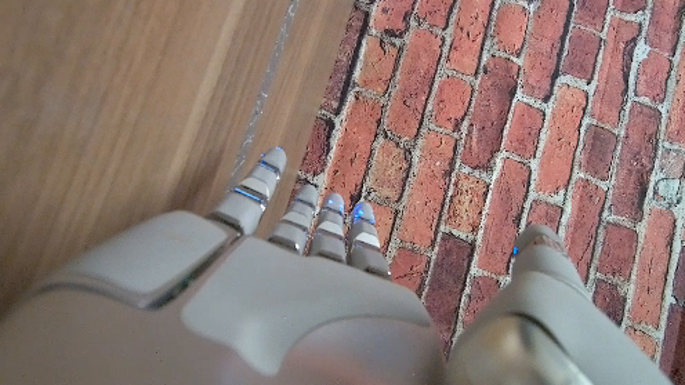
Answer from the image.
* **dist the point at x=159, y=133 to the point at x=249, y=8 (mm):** 90
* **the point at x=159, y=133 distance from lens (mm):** 142
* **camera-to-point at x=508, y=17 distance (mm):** 517
